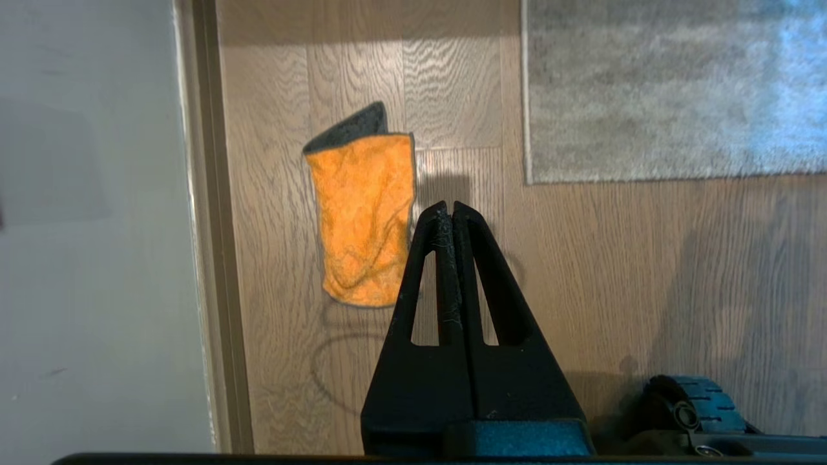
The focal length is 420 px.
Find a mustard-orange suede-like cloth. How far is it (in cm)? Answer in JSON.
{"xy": [363, 170], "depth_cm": 54.9}
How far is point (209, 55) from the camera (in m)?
0.54
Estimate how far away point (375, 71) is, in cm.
55.1
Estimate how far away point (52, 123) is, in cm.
31.5
